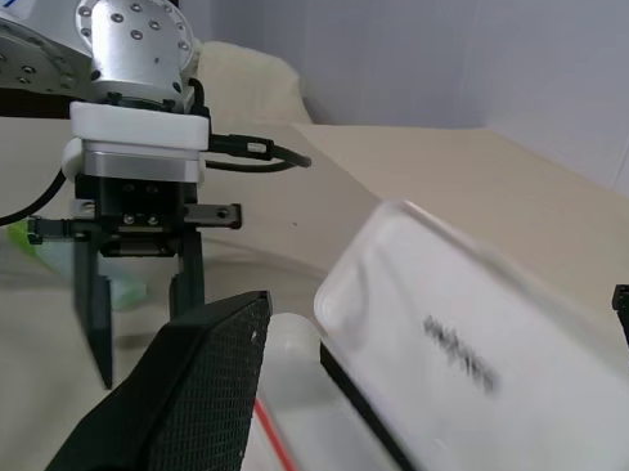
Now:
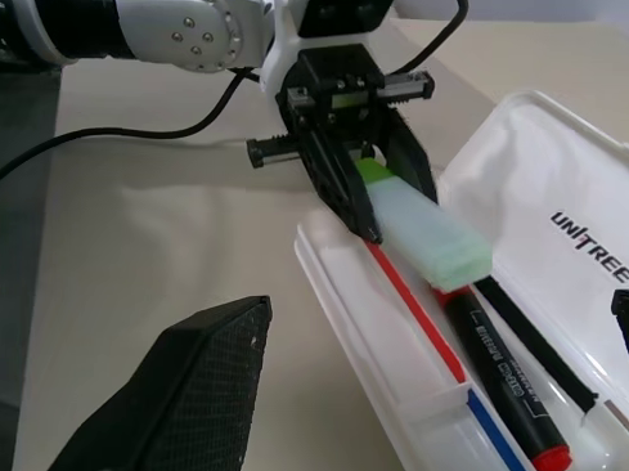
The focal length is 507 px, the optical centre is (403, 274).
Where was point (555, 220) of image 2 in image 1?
[425, 324]
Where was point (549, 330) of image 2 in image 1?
[422, 445]
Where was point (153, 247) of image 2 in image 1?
out of view
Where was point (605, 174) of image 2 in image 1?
[469, 278]
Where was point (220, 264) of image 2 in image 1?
[54, 390]
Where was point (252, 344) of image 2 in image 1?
on the gripper
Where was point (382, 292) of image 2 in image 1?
hidden
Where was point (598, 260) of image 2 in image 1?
[468, 367]
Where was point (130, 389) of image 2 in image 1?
on the gripper
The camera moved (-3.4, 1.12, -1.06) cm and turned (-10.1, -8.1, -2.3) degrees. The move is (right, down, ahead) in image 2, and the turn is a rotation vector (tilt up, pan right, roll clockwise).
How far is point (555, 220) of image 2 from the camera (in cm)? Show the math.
Match in image 1: (425, 324)
Lens distortion: small
Without the rotation = (425, 324) rotated by (10.1, 8.1, 2.3) degrees = (498, 237)
Shift in x = 498 − 555 = -57 px
Pixels from centre = 498 − 403 = 95 px
Depth = (focal length × move right − pixels from centre × move ahead) ÷ shift = (507 × (-3.4) − 95 × (-1.06)) ÷ (-57) = (-1723.8 − (-100.7)) ÷ (-57) = -1623.1 ÷ (-57) = 28.5 cm
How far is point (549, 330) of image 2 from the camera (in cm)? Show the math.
Match in image 1: (422, 445)
Lens distortion: small
Without the rotation = (422, 445) rotated by (10.1, 8.1, 2.3) degrees = (487, 354)
Shift in x = 487 − 549 = -62 px
Pixels from centre = 487 − 403 = 84 px
Depth = (focal length × move right − pixels from centre × move ahead) ÷ shift = (507 × (-3.4) − 84 × (-1.06)) ÷ (-62) = (-1723.8 − (-89.04)) ÷ (-62) = -1634.76 ÷ (-62) = 26.4 cm
